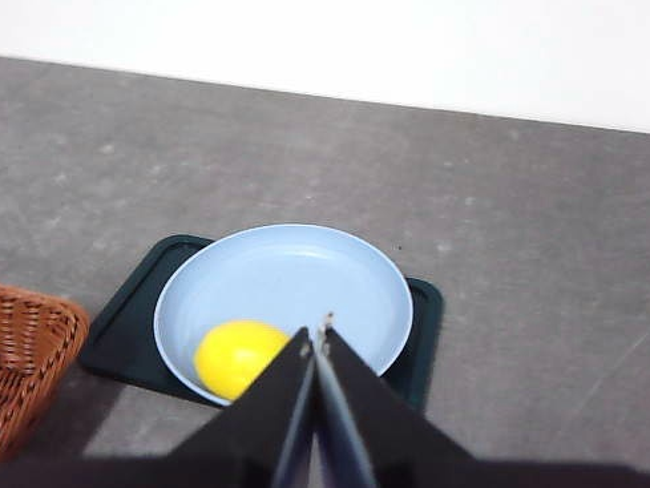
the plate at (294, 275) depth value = 52.1 centimeters
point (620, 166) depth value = 67.7 centimeters
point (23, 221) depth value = 60.4 centimeters
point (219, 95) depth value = 82.3 centimeters
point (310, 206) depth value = 62.2 centimeters
